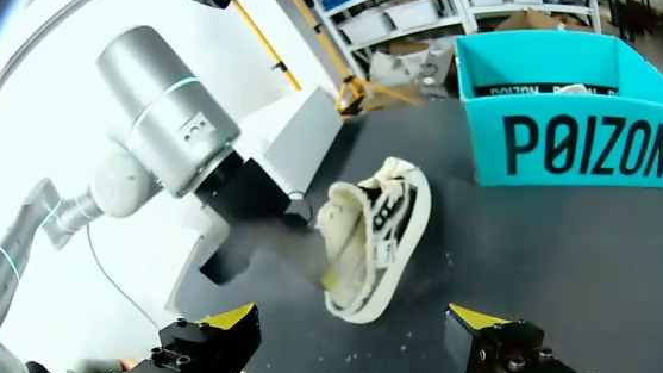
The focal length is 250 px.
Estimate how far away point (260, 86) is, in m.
1.736
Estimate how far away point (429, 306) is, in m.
0.293
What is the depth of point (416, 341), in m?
0.275
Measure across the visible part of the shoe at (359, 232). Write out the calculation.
True size ≈ 14.0 cm
Opposite edges: (319, 213), (410, 257)
Apparent size = √((410 − 319)² + (257 − 213)²) = 101 px
